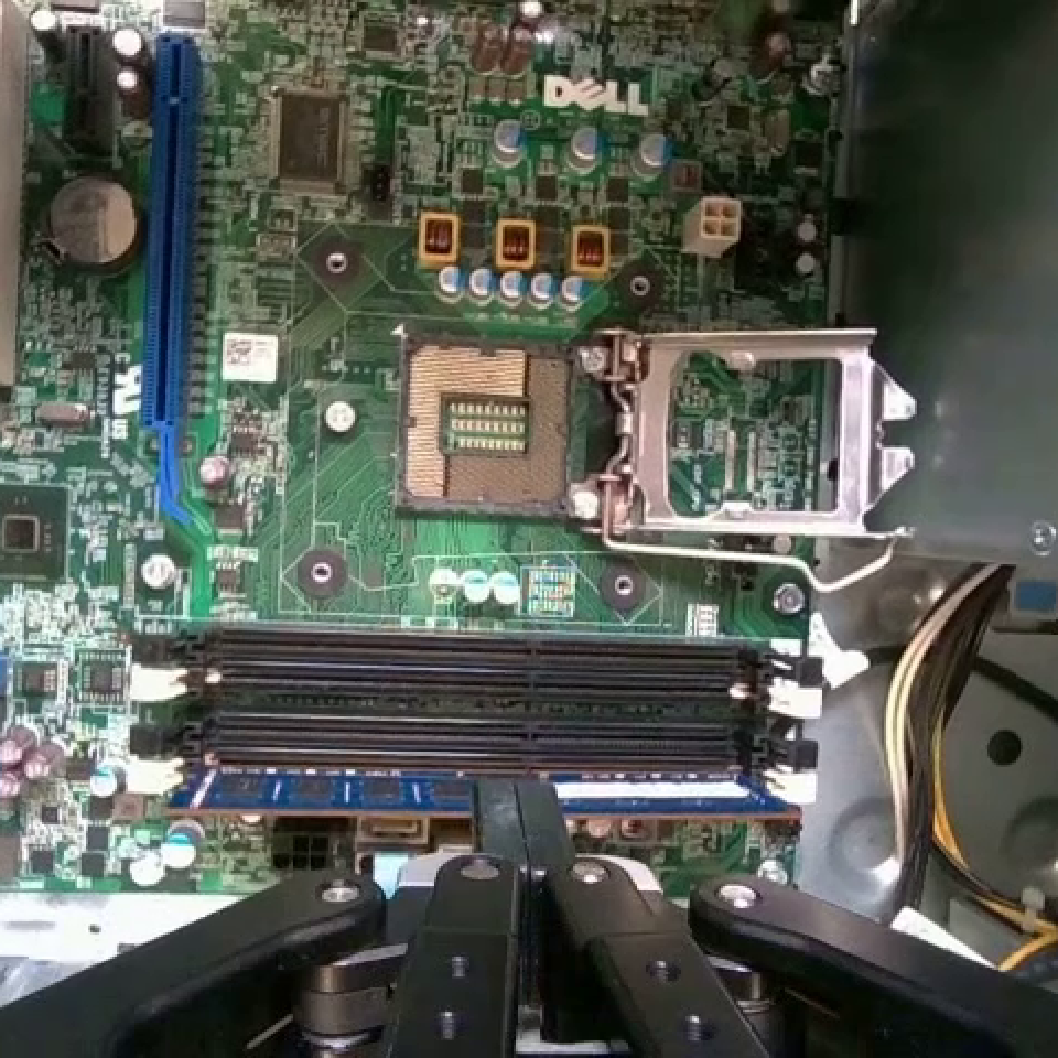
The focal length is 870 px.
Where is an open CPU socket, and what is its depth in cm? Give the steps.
Pixel: (492, 426)
Edge pixels: (482, 513), (489, 345)
Span in pixels = sqrt((489 - 482)^2 + (513 - 345)^2) = 168 px
Real span ≈ 4.1 cm
Distance = focal length * real span / span in pixels = 870 * 4.1 / 168 = 21.2 cm
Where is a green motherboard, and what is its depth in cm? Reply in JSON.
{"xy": [298, 463], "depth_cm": 21.1}
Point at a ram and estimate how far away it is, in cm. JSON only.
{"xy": [320, 790], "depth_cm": 19.6}
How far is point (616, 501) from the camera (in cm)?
21.5
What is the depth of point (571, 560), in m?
0.22
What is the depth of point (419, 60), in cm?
21.0
